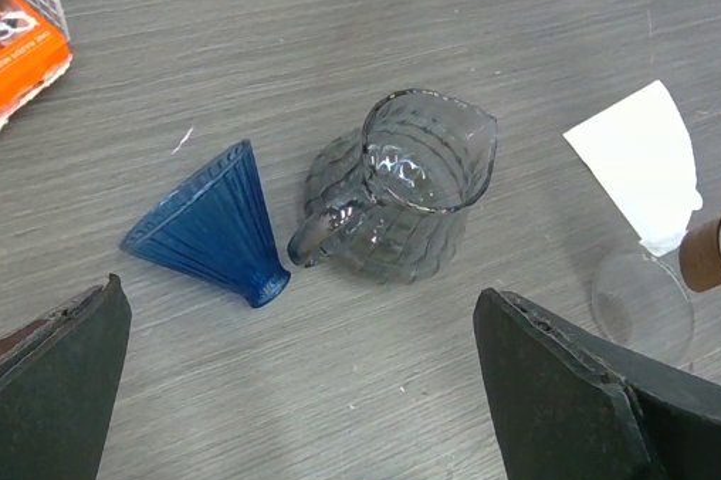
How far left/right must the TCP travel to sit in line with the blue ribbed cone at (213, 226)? left 53 mm
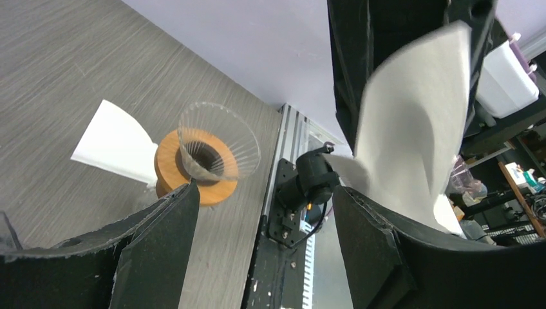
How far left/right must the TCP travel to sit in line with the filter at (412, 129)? right 61 mm
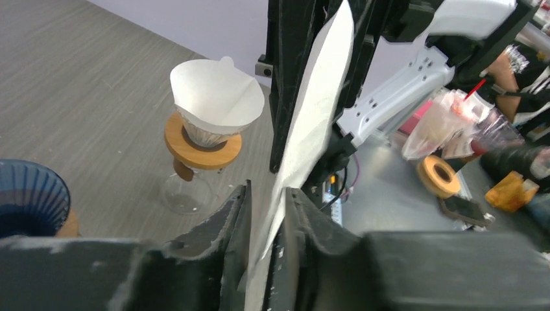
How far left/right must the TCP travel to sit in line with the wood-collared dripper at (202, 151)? left 87 mm
